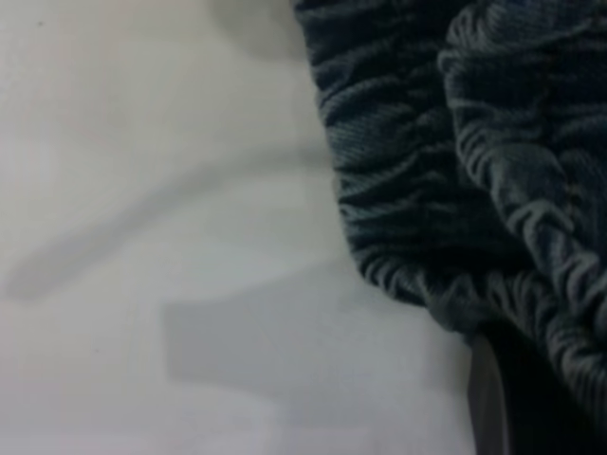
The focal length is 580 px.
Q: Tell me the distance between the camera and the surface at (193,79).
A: ~11.4 centimetres
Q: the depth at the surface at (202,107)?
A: ~11.5 centimetres
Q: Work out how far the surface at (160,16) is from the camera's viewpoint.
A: ~11.2 centimetres
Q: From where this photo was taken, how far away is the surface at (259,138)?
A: ~11.7 centimetres
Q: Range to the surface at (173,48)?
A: ~11.3 centimetres
